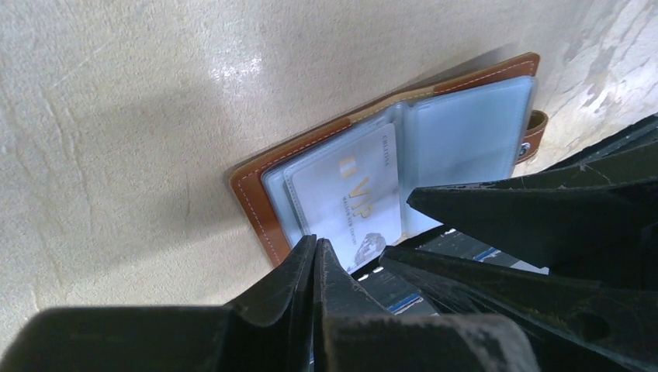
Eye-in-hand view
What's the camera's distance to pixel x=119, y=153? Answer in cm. Approximately 11.0 cm.
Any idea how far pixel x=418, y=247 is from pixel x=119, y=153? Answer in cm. Approximately 19.7 cm.
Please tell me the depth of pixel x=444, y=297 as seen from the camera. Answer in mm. Approximately 140 mm.
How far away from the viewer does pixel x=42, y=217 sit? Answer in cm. Approximately 10.9 cm.
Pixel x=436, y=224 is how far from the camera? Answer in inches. Approximately 8.5 in.
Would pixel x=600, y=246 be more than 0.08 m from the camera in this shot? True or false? True.
